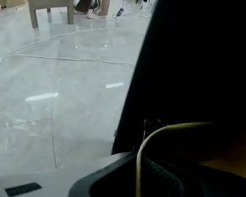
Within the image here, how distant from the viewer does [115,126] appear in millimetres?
445

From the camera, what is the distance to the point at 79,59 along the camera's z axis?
679 mm

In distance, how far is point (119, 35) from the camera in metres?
1.01

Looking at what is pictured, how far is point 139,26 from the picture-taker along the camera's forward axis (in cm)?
132.6

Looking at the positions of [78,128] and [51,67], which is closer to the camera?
[78,128]

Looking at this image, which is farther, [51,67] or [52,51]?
[52,51]

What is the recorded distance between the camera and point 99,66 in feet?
2.18

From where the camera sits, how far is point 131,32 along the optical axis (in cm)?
113.2

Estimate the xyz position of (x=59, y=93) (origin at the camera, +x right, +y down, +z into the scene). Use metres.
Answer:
(-0.306, -0.023, 0.504)

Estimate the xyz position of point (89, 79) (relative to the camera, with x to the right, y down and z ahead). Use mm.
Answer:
(-183, -103, 589)

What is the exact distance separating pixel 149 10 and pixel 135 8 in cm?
68.5

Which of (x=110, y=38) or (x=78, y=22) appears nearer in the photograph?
(x=110, y=38)

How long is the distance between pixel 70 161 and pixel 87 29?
3.779 ft

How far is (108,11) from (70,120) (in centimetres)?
152.8

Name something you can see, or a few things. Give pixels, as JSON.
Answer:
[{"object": "bowl", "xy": [224, 149]}]

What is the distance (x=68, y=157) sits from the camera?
35.0 cm

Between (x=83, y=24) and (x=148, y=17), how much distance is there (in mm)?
1427

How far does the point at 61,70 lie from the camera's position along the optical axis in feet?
1.98
